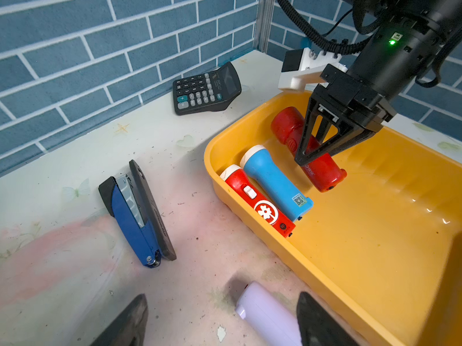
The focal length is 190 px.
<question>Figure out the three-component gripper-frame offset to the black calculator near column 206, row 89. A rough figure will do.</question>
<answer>3 cm to the left, 7 cm up, 39 cm forward.</answer>
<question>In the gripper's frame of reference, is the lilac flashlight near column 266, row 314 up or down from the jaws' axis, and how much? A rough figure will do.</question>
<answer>10 cm down.</answer>
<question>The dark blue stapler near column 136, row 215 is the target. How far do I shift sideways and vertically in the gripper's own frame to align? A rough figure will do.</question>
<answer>11 cm to the left, 6 cm down.</answer>
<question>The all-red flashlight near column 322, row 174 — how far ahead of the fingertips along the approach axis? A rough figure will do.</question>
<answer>About 18 cm.</answer>
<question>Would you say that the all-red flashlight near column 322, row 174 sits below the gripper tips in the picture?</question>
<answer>No.</answer>
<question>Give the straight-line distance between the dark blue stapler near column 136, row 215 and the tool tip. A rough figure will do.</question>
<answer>About 19 cm.</answer>
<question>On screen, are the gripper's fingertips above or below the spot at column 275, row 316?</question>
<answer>Above.</answer>
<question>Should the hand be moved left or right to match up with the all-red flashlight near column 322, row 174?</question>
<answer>Right.</answer>
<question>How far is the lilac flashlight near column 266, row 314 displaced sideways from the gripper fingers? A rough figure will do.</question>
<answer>4 cm to the right.</answer>
